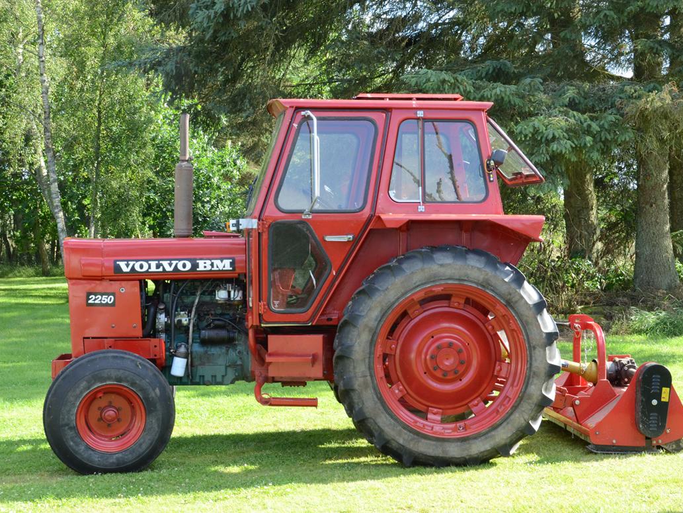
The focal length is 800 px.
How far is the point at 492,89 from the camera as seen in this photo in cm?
1062

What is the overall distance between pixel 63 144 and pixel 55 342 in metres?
8.63

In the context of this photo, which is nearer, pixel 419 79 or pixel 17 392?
pixel 17 392

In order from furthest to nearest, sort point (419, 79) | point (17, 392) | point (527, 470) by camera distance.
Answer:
point (419, 79) → point (17, 392) → point (527, 470)

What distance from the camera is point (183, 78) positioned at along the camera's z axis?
41.2 feet

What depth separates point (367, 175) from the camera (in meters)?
5.27

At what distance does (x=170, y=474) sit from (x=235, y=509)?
88cm

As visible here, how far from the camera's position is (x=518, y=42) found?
11.7 metres

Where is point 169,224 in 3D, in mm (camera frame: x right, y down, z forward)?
(-4393, -811, 20484)

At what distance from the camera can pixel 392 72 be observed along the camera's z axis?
12949 millimetres

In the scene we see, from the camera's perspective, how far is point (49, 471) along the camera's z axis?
5.25m

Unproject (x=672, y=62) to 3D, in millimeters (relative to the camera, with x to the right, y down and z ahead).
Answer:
(4866, -2846, 11645)

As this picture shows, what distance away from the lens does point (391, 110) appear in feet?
17.5

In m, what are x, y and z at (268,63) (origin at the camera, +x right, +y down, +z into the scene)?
(-1.15, -3.04, 12.62)

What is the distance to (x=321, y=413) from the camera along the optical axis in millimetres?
7125

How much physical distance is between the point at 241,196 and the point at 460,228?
11.7 metres

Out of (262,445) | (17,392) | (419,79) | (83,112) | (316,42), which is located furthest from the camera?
(83,112)

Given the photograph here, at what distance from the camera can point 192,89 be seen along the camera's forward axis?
12.8 metres

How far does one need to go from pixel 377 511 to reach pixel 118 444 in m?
1.86

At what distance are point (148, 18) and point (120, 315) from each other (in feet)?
35.8

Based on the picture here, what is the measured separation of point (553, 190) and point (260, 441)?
622 centimetres

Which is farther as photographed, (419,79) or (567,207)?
(567,207)
